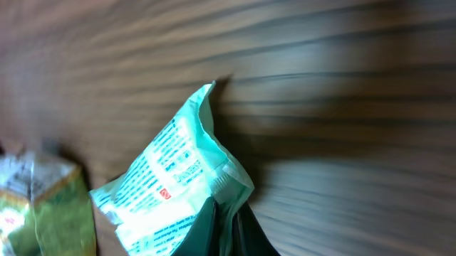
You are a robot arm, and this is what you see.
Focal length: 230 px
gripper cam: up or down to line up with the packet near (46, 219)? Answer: down
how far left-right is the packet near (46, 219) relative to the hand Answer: 0.123 m left
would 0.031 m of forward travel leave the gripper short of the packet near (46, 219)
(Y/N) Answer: Y
